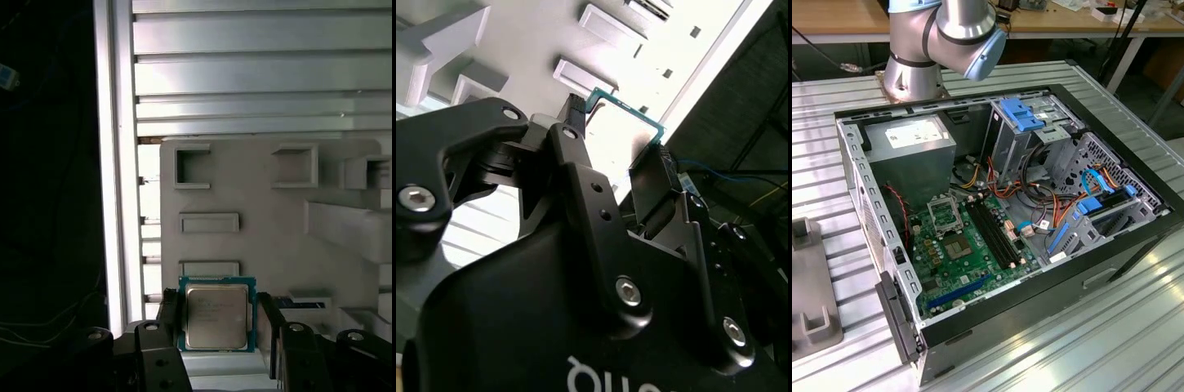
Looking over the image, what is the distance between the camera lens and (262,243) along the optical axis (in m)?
0.317

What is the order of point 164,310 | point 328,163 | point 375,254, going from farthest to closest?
point 328,163
point 375,254
point 164,310

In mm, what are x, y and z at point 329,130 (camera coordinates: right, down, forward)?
(133, -65, 320)

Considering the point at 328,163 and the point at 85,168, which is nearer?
the point at 328,163

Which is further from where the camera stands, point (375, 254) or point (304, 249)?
point (304, 249)

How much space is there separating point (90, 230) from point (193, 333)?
1081 millimetres

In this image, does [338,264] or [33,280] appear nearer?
[338,264]

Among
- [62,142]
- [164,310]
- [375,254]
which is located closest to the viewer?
[164,310]

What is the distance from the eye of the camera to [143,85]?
321mm

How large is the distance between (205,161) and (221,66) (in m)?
0.095

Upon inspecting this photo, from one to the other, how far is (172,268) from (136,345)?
0.217 meters

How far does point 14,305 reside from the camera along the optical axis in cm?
118.4

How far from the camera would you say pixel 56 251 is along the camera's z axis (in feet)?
3.838

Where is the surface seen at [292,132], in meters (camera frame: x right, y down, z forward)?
(0.096, -0.063, 0.321)

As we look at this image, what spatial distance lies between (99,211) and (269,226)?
3.099ft

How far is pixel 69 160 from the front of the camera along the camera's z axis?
3.791 feet

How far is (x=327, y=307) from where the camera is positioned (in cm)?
29.4

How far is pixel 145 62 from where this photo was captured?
32.3 centimetres

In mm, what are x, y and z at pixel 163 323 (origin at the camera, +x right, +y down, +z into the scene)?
(-12, 46, 116)

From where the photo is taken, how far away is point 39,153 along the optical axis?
3.785ft

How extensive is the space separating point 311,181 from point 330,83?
0.112 m

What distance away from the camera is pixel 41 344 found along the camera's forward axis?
3.908 ft

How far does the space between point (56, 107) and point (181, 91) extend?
3.209 feet
